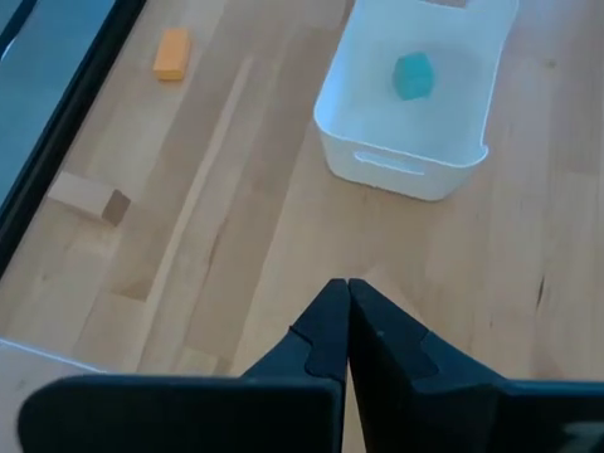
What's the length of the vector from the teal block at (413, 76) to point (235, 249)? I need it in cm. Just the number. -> 24.2
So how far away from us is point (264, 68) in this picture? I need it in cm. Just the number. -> 45.9
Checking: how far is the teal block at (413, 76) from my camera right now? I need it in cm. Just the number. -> 40.0
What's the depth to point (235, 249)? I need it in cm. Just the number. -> 38.2
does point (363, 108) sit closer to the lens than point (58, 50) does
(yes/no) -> Yes.
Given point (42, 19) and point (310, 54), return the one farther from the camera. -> point (42, 19)
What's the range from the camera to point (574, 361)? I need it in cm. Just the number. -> 32.3
